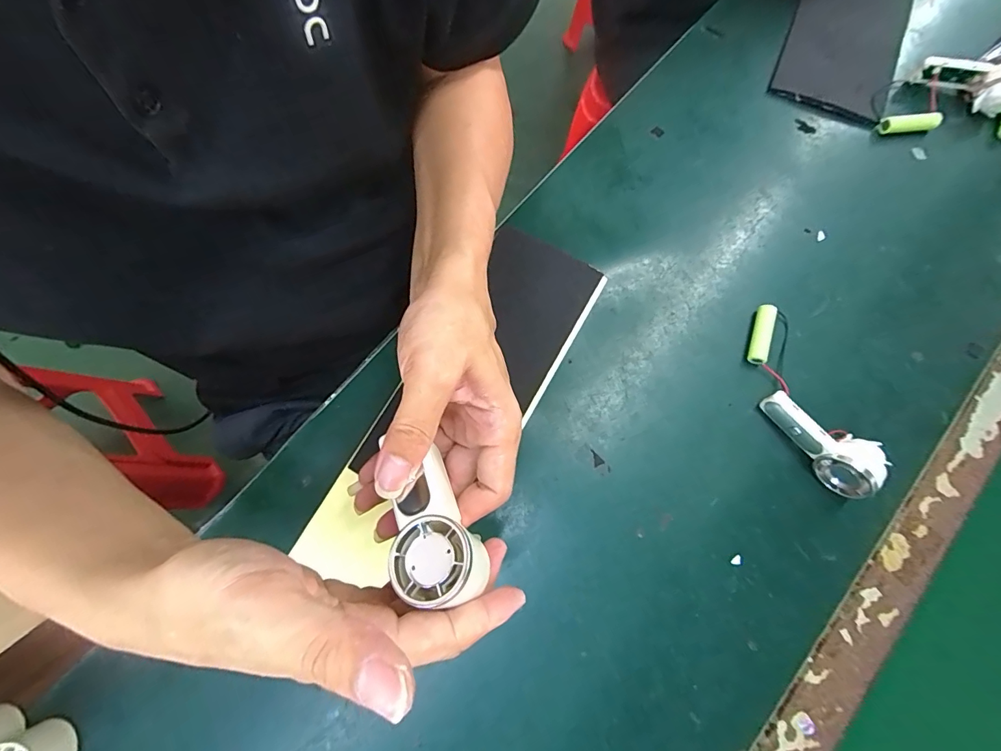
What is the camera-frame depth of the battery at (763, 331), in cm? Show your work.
Edges: (768, 303), (755, 365)
True size across the line of sight ≈ 5.4 cm
Apparent size = √((768 - 755)² + (365 - 303)²) = 63 px
Focal length ≈ 430 px
Distance from the camera = focal length · true size / apparent size = 430 · 5.4 / 63 = 36.9 cm
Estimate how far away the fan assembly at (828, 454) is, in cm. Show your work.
Edges: (758, 407), (888, 476)
True size across the line of sight ≈ 11.3 cm
Apparent size = √((888 - 758)² + (476 - 407)²) = 147 px
Distance from the camera = focal length · true size / apparent size = 430 · 11.3 / 147 = 33.1 cm
